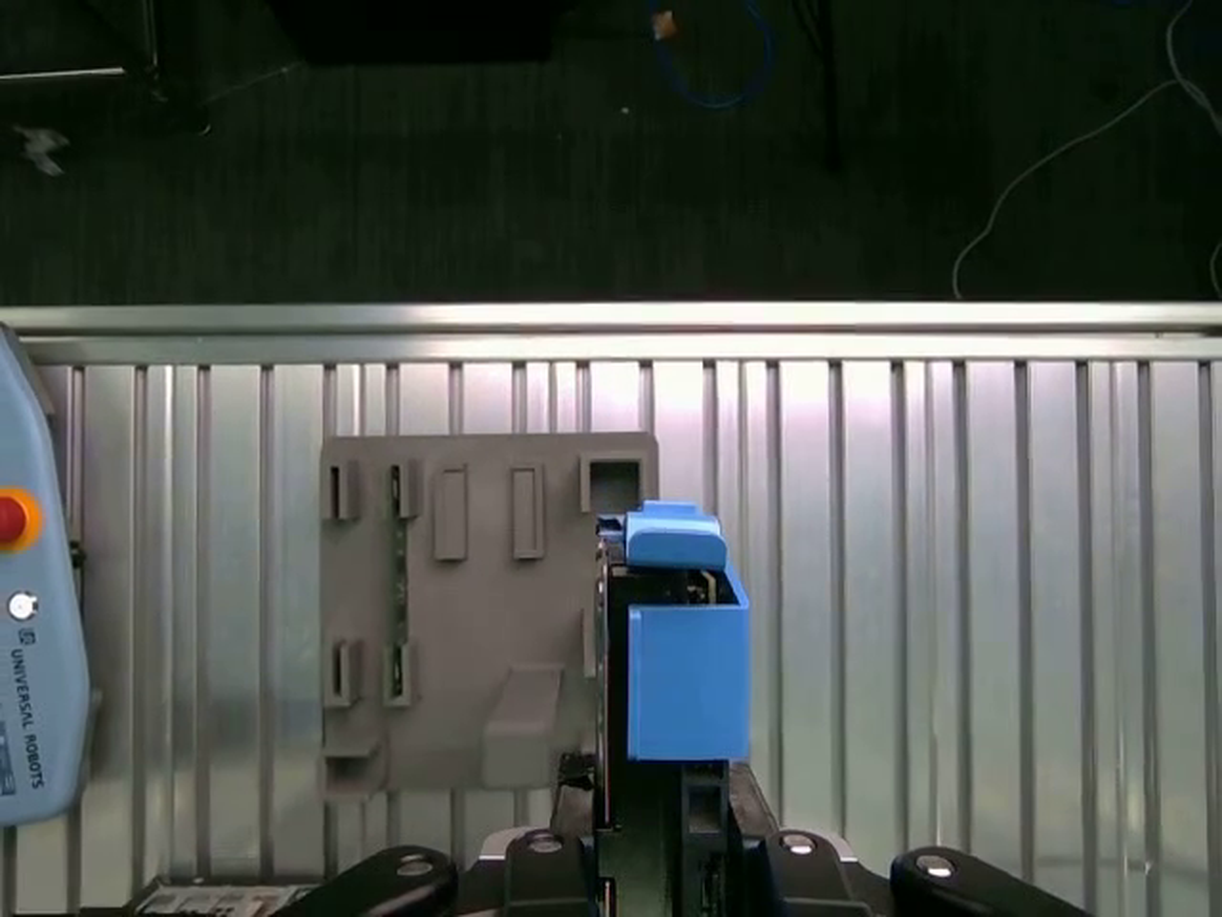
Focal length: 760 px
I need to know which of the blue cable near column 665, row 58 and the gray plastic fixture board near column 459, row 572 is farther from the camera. the blue cable
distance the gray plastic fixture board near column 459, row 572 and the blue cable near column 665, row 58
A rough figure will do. 1161 mm
